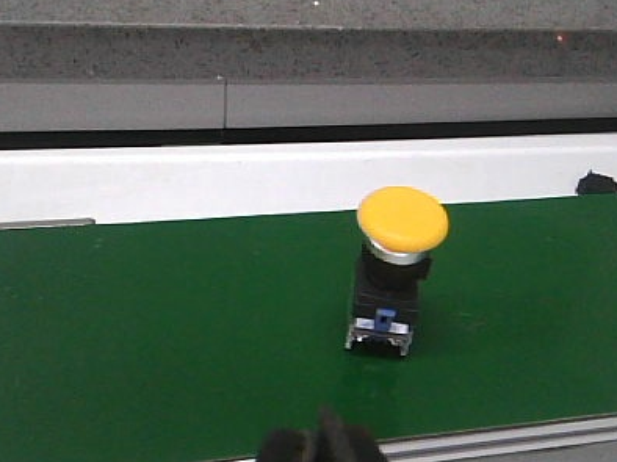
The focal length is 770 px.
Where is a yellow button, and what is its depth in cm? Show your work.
Position in the image: (400, 218)
Endpoints: (357, 220), (447, 220)
Size in pixels = 447 - 357 = 90 px
Actual size ≈ 3.7 cm
Depth = focal length · actual size / size in pixels = 770 · 3.7 / 90 = 31.7 cm
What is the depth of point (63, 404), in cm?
32.4
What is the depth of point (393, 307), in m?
0.332
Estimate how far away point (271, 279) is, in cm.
38.5
